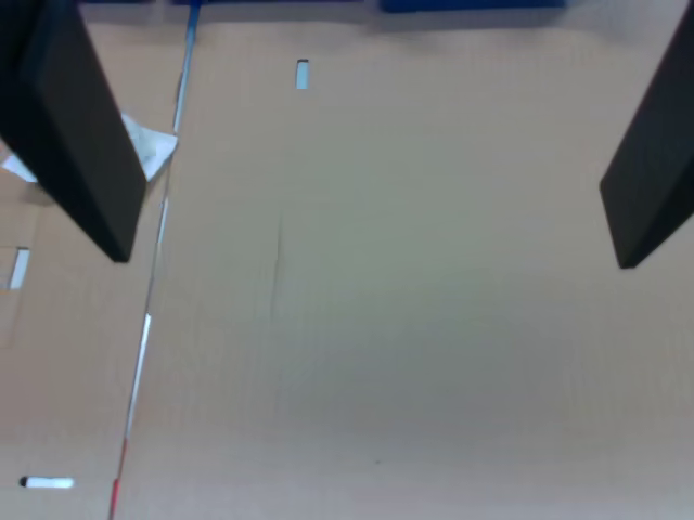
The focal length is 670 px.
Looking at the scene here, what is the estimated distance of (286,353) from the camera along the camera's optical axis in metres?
0.377

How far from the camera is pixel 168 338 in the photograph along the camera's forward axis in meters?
0.383

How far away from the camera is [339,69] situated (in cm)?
47.7

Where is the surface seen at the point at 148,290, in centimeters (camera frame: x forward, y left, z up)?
(39.7, 11.9, -1.9)

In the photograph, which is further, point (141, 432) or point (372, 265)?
point (372, 265)

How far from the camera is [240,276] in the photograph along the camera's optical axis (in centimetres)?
40.1

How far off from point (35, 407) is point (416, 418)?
0.206 m

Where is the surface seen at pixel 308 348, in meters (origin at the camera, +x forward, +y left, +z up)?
(0.379, 0.024, -0.051)

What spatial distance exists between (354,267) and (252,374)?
88 mm

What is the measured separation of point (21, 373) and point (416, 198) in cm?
25.2

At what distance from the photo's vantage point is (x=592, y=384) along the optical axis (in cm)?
36.6

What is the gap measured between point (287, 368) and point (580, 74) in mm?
290

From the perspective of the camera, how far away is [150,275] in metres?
0.402

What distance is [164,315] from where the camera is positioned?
15.33 inches

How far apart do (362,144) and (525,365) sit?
178 millimetres

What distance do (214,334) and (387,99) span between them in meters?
0.203

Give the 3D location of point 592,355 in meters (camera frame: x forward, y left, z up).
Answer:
(0.374, -0.134, -0.054)

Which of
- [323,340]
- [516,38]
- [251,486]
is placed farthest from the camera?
[516,38]

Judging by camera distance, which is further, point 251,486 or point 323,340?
point 323,340

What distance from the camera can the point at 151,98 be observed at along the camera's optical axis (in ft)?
1.533

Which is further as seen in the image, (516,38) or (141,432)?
(516,38)

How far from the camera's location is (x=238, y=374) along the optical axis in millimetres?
372

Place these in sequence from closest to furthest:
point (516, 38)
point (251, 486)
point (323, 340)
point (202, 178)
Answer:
point (251, 486) < point (323, 340) < point (202, 178) < point (516, 38)
